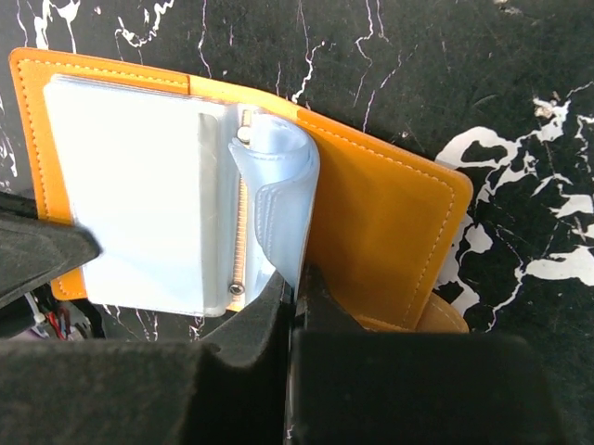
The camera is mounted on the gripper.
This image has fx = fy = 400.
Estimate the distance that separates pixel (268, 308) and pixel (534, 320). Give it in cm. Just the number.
7.5
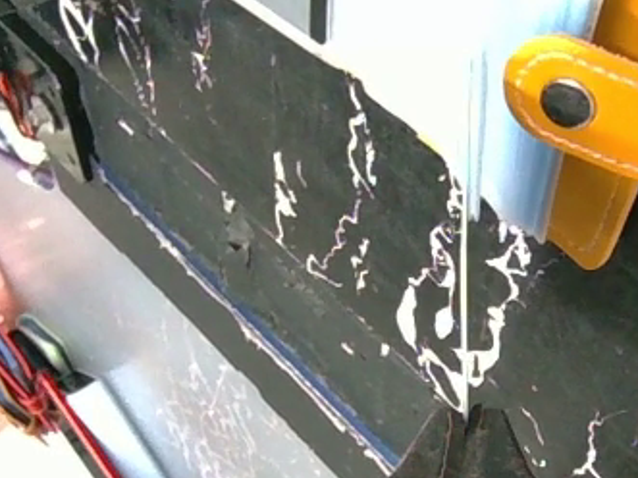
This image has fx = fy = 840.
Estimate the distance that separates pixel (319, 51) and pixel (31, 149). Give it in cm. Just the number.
36.4
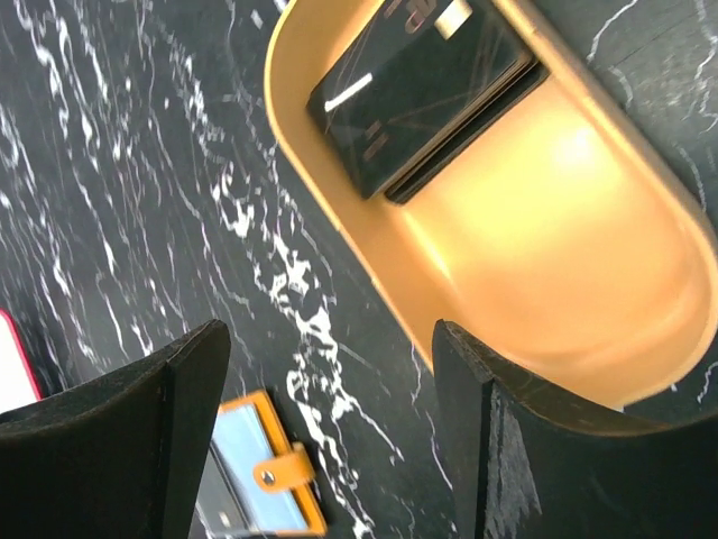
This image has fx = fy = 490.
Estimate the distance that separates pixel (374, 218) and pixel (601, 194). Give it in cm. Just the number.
9.1
